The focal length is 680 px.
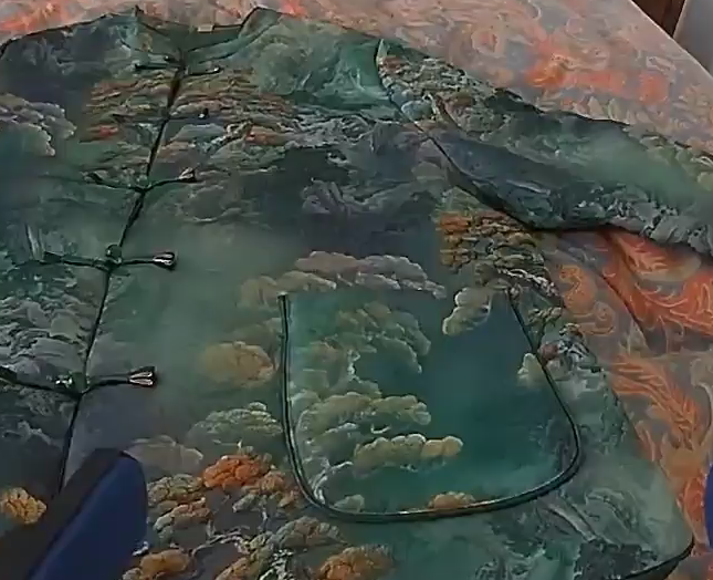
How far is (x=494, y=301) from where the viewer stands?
1.283 ft

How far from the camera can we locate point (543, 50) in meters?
0.709

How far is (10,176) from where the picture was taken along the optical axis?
1.501ft

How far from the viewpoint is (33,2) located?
2.323 ft

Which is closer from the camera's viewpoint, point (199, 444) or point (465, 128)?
point (199, 444)

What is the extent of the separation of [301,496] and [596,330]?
0.774 feet

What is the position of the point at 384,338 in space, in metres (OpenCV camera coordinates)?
(0.014, 0.025, 0.360)

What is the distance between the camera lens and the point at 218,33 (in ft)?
2.155

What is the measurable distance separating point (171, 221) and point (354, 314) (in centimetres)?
14.4

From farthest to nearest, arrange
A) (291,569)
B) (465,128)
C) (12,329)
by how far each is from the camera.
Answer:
(465,128) → (12,329) → (291,569)

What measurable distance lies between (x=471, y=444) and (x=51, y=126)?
0.419m

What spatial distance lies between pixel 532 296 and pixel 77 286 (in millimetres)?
271

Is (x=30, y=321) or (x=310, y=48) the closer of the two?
(x=30, y=321)

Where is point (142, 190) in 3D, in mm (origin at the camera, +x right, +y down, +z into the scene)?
(-153, -68, 466)

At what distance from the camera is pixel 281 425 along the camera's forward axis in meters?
0.317

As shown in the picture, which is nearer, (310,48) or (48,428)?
(48,428)

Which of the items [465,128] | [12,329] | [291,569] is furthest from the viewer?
[465,128]

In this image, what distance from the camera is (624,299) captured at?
0.463 m

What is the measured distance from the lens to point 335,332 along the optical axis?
1.175ft

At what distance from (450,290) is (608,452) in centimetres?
13.4

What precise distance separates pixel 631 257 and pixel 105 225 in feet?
1.231

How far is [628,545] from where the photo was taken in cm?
26.7

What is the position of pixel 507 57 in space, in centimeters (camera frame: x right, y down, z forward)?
(16.0, -25.0, 69.1)
